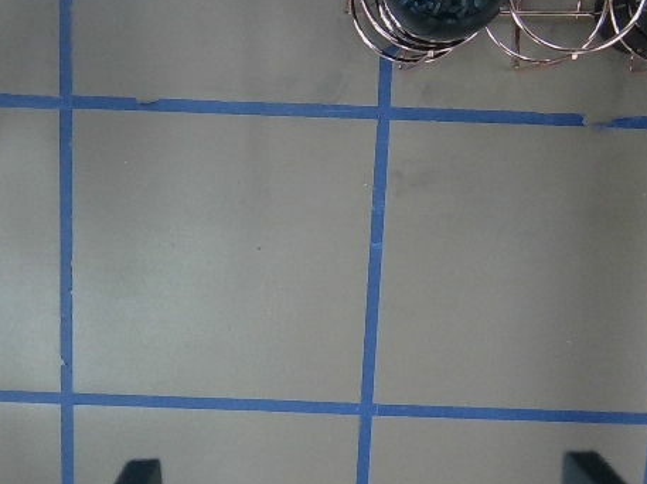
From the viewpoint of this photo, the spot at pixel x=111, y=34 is 493 millimeters away.
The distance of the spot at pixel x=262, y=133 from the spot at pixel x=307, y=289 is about 129 millimeters.
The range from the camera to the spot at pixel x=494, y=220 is 521 millimeters.
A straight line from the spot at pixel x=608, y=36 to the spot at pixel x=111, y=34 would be 373 millimeters long.
